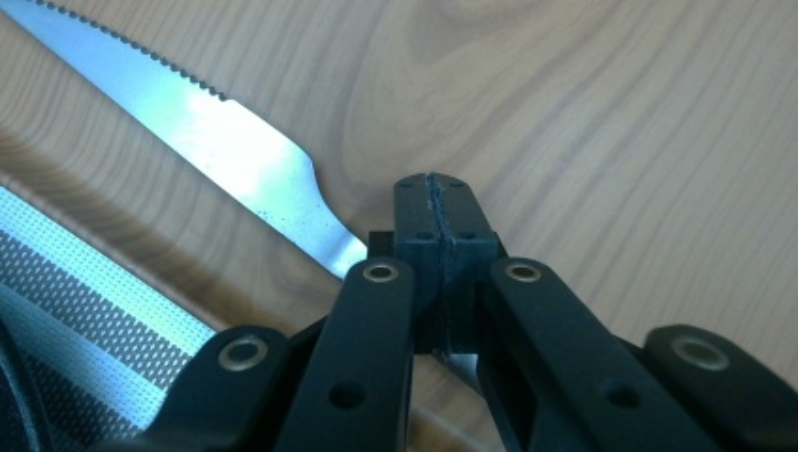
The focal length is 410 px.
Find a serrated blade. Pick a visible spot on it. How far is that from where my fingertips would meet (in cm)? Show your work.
Where the fingertips would meet: at (435, 233), depth ≈ 11.2 cm
Serrated blade: at (234, 153), depth ≈ 10.9 cm
Ahead = object depth − fingertip depth = 10.9 − 11.2 = -0.3 cm
Right of the fingertips ≈ -5.4 cm
Down from the fingertips ≈ -2.1 cm
Distance = √(ahead² + right² + down²) = √((-0.3)² + (-5.4)² + (-2.1)²) = 5.8 cm
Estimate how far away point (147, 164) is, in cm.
10.9
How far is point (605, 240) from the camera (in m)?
0.113
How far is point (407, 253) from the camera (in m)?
0.079
